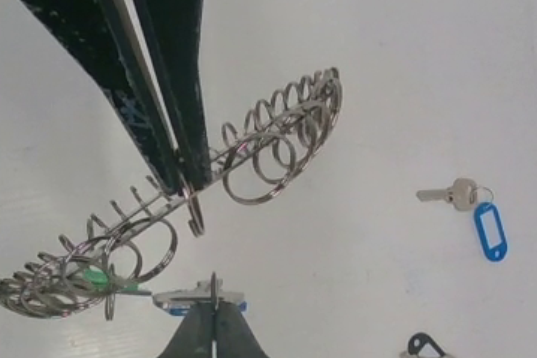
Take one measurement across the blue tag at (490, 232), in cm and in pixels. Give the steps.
Physical size ≈ 4.7 cm
Edge pixels: (483, 204), (498, 261)
Size in pixels = √((498 - 483)² + (261 - 204)²) = 59 px
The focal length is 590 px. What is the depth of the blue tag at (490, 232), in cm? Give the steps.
Distance = focal length · physical size / size in pixels = 590 · 4.7 / 59 = 47.0 cm
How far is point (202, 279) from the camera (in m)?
0.397
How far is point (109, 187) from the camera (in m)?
0.377
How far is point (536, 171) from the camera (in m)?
0.471
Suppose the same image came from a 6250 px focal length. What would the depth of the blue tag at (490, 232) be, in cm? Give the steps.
Distance = focal length · physical size / size in pixels = 6250 · 4.7 / 59 = 497.9 cm
